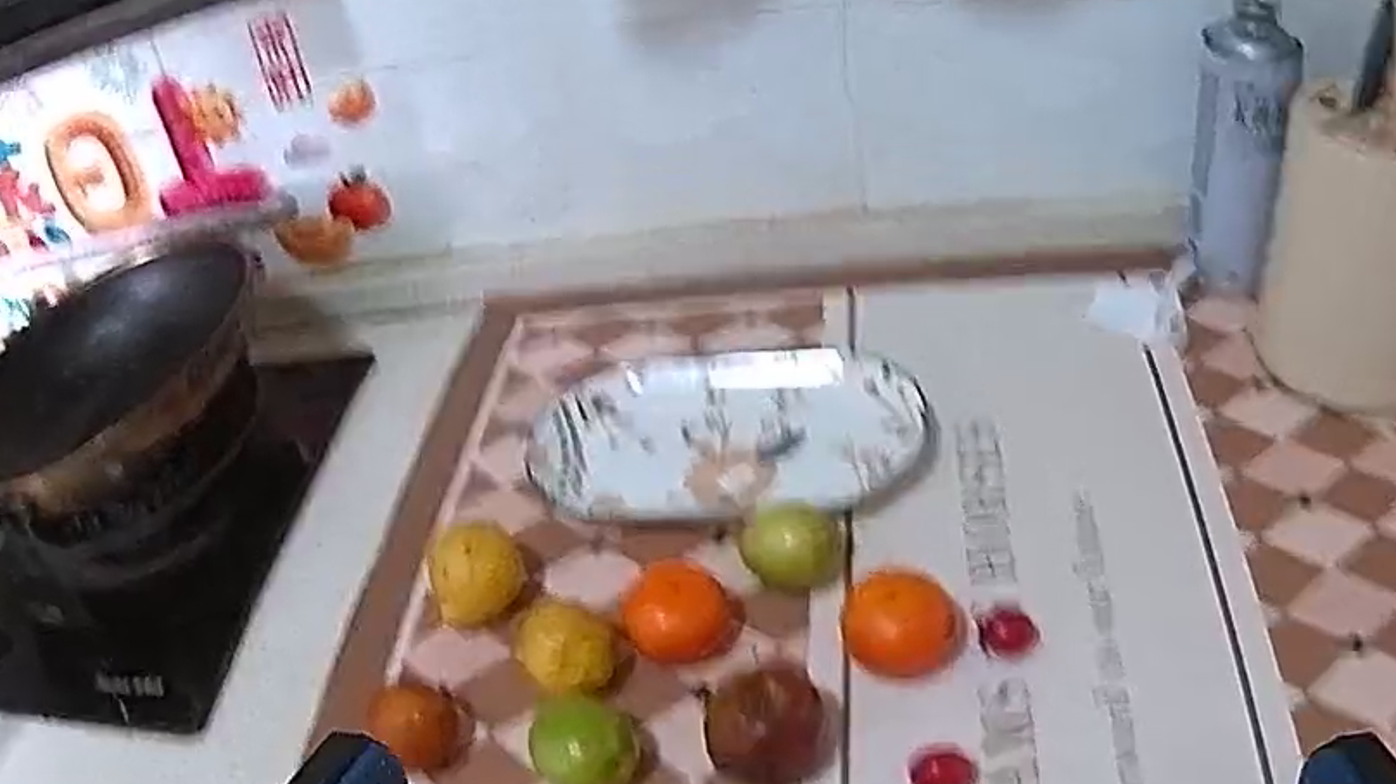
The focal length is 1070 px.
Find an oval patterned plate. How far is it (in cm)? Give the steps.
Location: (731, 434)
Edges: (528, 453), (934, 420)
Apparent span = sqrt((934 - 528)**2 + (453 - 420)**2) = 407 px
Physical span ~ 28.3 cm
Depth = focal length * physical span / apparent span = 1070 * 28.3 / 407 = 74.4 cm
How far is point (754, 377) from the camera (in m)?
0.771
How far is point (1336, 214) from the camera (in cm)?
63.2
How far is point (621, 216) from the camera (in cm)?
88.0
